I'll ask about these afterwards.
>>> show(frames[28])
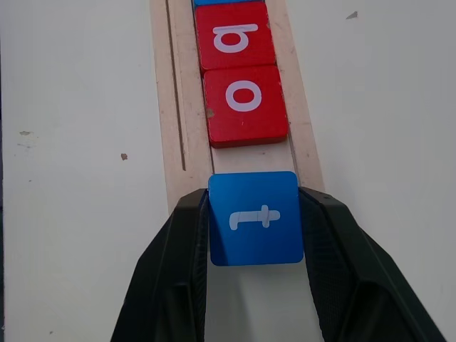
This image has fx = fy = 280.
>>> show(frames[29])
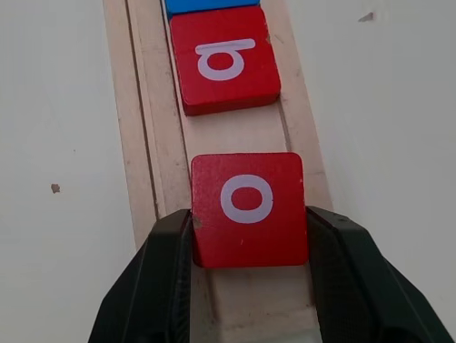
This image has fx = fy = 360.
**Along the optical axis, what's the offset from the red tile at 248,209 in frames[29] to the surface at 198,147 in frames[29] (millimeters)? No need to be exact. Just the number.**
24

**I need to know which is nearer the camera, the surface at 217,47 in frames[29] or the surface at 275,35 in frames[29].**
surface at 217,47 in frames[29]

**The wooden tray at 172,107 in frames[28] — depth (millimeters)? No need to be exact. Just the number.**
121

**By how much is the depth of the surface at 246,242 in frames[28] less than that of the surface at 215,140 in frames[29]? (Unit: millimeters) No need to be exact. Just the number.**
28

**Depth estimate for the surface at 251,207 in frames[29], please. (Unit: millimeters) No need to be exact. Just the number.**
93

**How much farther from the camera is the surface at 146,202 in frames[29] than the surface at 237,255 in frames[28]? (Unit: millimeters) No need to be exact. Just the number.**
29

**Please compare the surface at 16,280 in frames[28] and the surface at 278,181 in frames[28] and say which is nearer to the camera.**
surface at 278,181 in frames[28]

